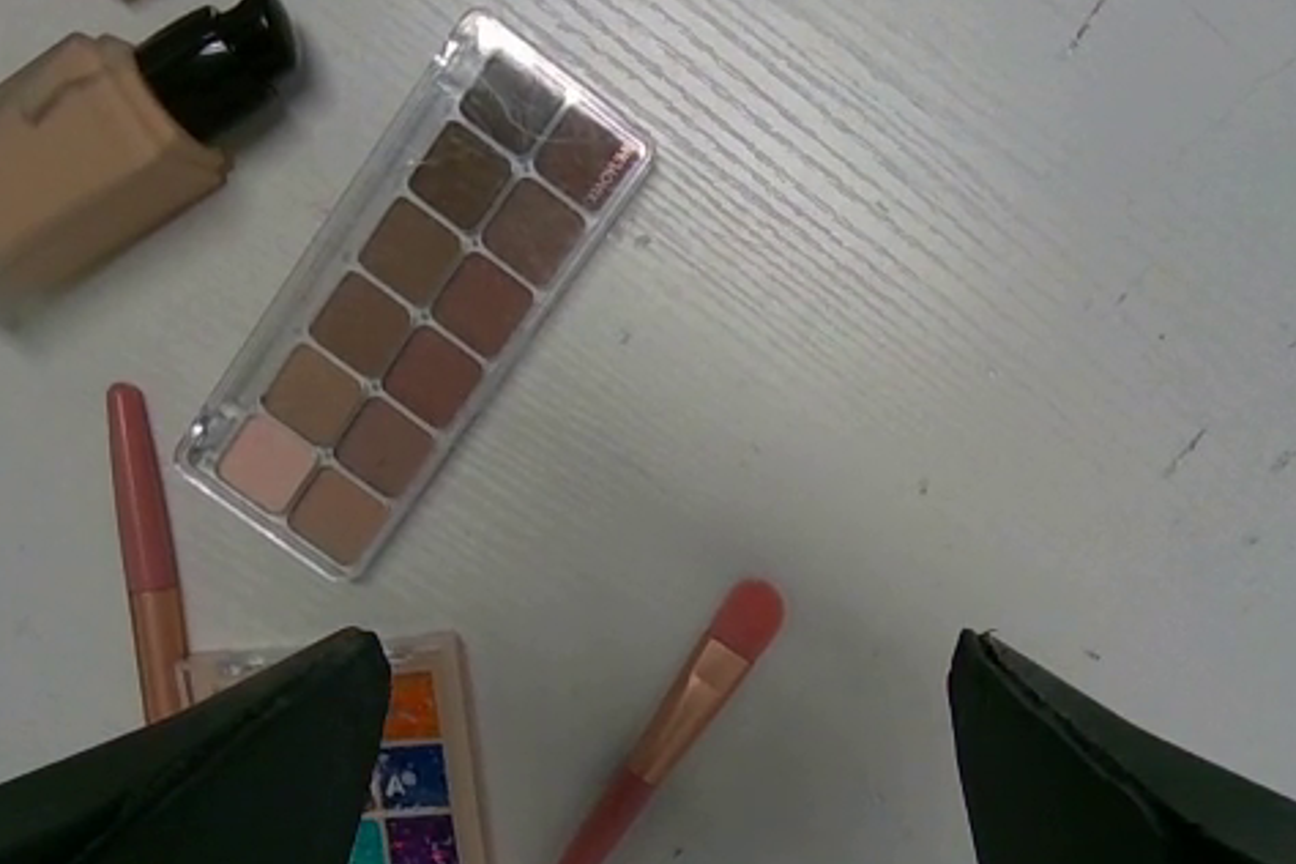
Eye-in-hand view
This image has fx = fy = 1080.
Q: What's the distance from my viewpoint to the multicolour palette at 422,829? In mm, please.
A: around 279 millimeters
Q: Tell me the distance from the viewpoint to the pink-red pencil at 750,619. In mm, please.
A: around 271 millimeters
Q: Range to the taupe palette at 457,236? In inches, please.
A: around 10.0 inches
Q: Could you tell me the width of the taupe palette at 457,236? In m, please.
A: around 0.054 meters
